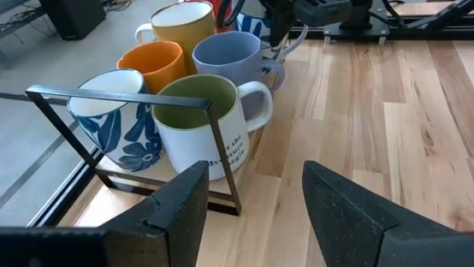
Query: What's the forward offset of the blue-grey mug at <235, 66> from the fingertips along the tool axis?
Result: Around 9 inches forward.
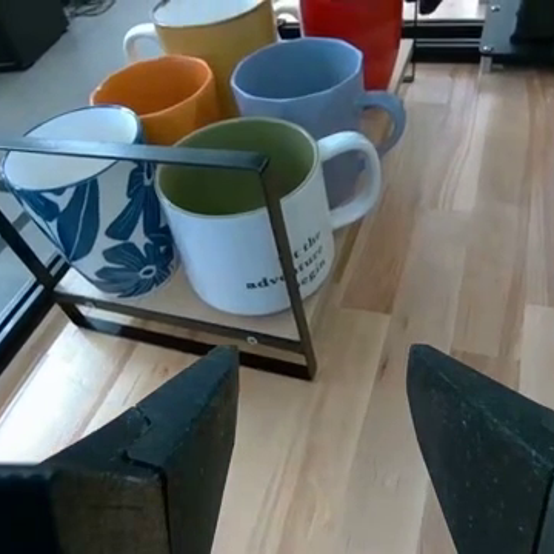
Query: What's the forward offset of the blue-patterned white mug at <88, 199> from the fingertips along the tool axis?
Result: Around 7 inches forward.
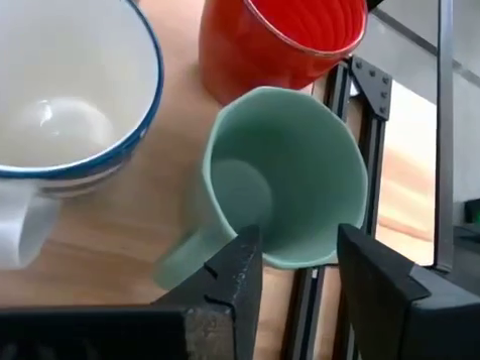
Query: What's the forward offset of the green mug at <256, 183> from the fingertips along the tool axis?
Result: Around 5 inches forward.
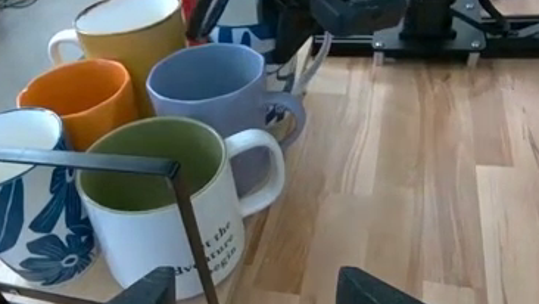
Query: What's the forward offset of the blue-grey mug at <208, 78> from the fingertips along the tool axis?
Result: Around 12 inches forward.
